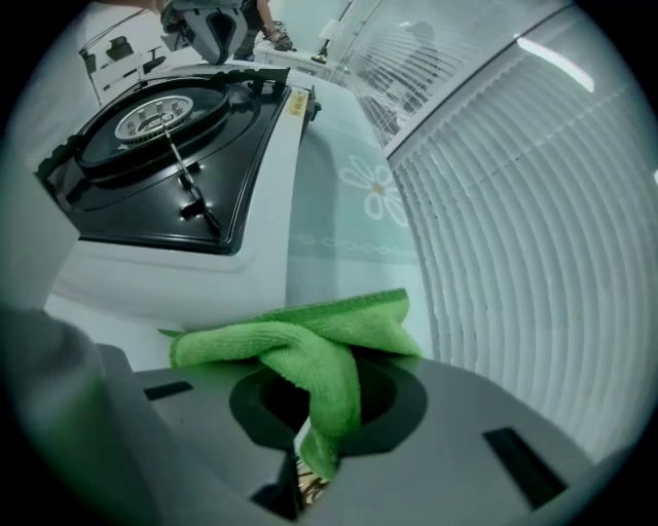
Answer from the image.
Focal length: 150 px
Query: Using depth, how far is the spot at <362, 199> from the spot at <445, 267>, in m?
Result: 0.169 m
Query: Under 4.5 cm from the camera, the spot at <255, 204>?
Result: no
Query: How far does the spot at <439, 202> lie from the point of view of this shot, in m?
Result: 0.225 m
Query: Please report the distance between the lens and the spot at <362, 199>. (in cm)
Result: 22.7 cm
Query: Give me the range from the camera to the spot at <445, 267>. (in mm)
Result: 213 mm
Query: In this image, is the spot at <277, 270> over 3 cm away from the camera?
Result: yes
